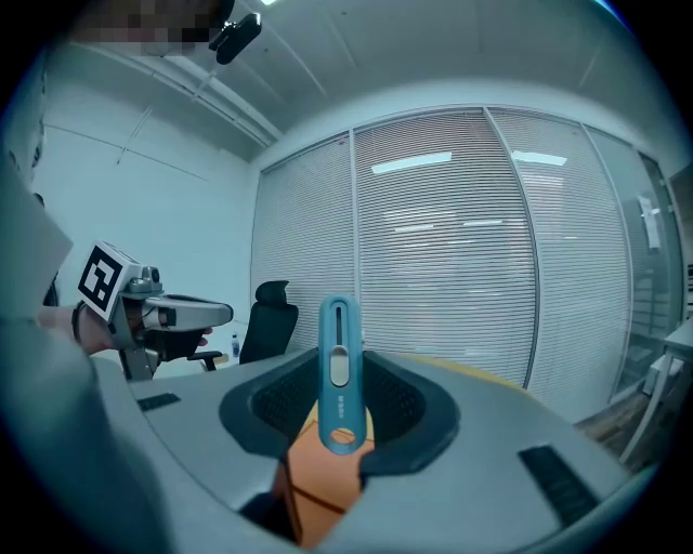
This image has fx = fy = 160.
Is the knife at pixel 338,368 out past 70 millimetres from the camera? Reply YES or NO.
YES
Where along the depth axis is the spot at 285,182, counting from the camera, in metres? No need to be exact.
1.41
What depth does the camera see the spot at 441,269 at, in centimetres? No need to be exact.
85
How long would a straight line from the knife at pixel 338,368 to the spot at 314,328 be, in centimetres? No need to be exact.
117
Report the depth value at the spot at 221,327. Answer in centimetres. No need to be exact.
140
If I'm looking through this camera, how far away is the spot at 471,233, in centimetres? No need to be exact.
78
